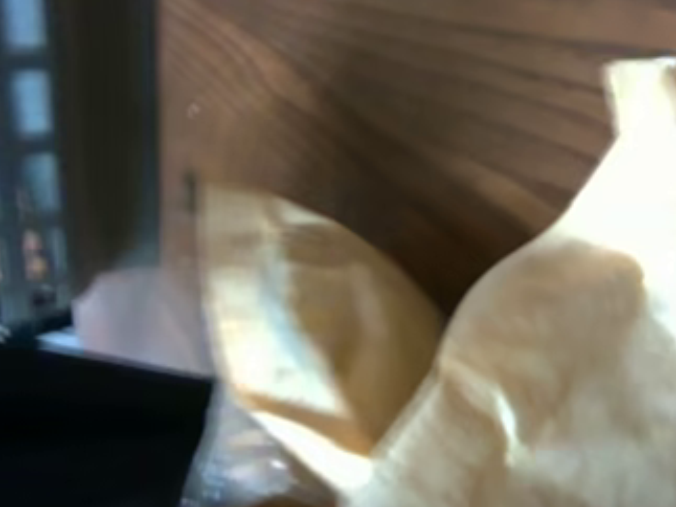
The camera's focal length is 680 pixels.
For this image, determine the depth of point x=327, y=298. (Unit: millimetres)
106 mm.
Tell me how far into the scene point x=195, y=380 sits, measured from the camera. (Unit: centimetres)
13.8 cm.
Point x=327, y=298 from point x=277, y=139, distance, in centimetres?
11.8 cm.
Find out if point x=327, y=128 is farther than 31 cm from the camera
Nope.
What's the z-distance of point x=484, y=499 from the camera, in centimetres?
7.3 cm.
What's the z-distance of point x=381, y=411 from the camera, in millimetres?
97 mm.
